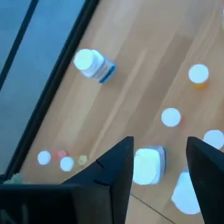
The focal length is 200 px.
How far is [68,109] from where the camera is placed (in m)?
0.479

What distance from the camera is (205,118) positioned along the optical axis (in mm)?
307

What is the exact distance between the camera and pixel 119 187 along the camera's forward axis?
74 mm

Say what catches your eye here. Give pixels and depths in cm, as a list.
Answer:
- white bottle caps (198,73): 26.1 cm

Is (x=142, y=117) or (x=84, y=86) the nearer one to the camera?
(x=142, y=117)

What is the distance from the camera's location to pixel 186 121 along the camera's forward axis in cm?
32.0

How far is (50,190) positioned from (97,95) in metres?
0.416

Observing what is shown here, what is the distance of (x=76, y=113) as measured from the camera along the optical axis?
0.469 metres

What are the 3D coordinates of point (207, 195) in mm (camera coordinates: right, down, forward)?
(36, 32, 72)

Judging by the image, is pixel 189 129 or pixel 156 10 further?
pixel 156 10

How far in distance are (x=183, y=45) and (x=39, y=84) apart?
146.2cm

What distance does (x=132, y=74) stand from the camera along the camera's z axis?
0.418 meters

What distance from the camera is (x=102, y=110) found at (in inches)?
17.32

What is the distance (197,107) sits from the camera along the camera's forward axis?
12.36 inches

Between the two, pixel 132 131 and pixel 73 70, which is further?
pixel 73 70

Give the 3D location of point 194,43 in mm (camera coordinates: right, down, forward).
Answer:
(138, -115, 323)

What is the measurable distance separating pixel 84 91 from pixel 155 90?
163mm

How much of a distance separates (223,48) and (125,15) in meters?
0.226
